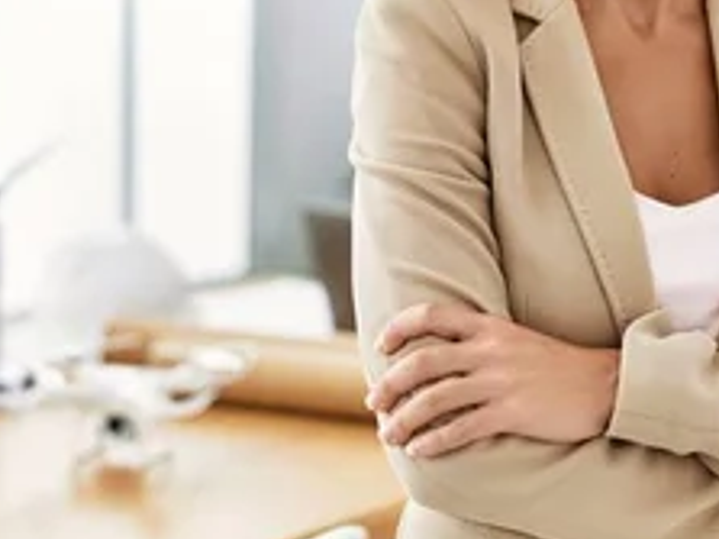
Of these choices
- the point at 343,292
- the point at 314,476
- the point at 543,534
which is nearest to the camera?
the point at 543,534

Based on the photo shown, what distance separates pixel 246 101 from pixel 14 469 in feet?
7.59

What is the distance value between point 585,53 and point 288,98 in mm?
3137

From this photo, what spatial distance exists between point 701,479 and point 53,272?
1.58 m

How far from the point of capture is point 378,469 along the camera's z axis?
7.17ft

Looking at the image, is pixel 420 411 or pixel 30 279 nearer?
pixel 420 411

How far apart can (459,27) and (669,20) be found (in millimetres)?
171

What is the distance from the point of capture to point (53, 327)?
2.62 m

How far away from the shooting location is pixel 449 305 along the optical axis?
126 cm

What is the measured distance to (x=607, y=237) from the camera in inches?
48.4

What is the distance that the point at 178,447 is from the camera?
2250mm

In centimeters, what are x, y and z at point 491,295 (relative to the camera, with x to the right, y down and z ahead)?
(10, 2, 127)

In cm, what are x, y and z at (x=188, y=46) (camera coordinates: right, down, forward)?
(-41, -53, 420)

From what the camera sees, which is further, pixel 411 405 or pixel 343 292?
pixel 343 292

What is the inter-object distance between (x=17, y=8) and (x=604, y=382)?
2.82 m

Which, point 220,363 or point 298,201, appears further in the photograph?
point 298,201

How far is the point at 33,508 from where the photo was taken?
6.56 feet

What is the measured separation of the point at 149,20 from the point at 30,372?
70.8 inches

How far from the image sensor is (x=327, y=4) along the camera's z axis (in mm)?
4428

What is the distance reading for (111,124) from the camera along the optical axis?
4058mm

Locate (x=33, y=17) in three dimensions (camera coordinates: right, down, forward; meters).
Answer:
(-0.72, -0.55, 3.84)

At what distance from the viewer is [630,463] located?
1209 mm

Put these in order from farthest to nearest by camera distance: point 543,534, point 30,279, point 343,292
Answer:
point 30,279
point 343,292
point 543,534
